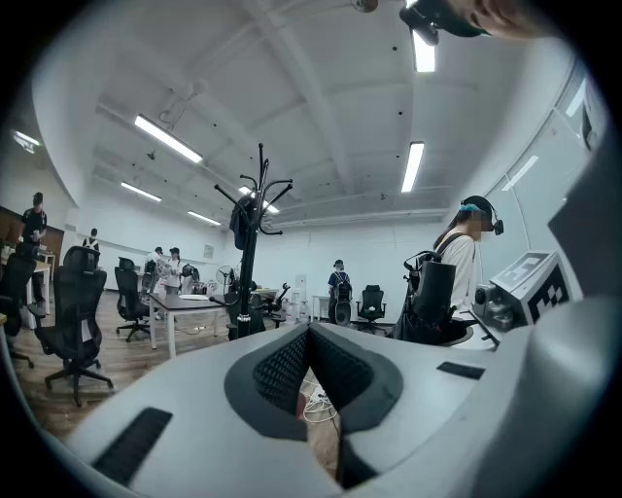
(1) I'd like the distance from the camera to the point at 384,152.
(1) 517 cm
(2) 267 cm
Solution: (2) 267 cm
(2) Guess how far the point at 346,258 is from the lens.
(1) 402 cm
(2) 210 cm
(3) 768 cm
(4) 110 cm
Solution: (1) 402 cm
(3) Tell me how much more distant the point at 219,229 is than the point at 234,289.
(1) 415 cm
(2) 598 cm
(3) 1243 cm
(4) 862 cm
Solution: (1) 415 cm
(4) What distance separates the point at 207,251 from the camera?
(1) 528 cm
(2) 897 cm
Solution: (1) 528 cm
